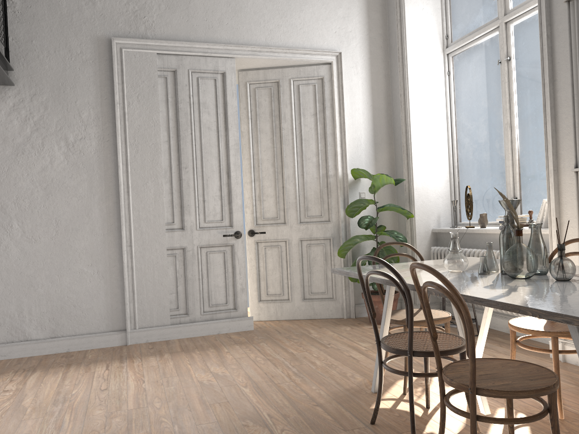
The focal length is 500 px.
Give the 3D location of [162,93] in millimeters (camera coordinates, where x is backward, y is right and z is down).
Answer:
(-4989, -1260, -1223)

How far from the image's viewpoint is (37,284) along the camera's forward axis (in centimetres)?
457

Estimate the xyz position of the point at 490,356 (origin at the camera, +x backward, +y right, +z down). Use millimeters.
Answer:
(-3815, 1533, 1061)

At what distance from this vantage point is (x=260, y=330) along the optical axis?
16.8 ft

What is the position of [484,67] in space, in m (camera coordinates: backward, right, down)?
(-5.00, 1.94, -1.48)

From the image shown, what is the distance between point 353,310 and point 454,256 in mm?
2871

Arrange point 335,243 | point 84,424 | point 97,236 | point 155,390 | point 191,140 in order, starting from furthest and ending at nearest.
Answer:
1. point 335,243
2. point 191,140
3. point 97,236
4. point 155,390
5. point 84,424

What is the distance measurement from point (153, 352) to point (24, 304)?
126 centimetres

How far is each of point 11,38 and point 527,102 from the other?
4.67m

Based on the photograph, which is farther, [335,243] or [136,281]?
[335,243]

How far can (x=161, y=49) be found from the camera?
496cm

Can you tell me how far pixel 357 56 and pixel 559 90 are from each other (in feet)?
8.30

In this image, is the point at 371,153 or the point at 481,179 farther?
the point at 371,153

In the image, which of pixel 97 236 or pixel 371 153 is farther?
pixel 371 153

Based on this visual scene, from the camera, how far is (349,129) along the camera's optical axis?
558 cm

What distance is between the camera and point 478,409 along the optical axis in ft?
9.20

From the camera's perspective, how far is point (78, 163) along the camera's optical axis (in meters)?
4.70

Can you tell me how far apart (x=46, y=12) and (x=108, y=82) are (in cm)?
81

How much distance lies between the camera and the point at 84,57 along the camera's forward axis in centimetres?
474

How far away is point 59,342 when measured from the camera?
181 inches

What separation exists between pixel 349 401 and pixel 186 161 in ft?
9.71

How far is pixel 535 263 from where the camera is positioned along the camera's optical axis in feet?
7.64

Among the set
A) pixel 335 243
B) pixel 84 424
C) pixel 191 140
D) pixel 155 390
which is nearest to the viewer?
pixel 84 424
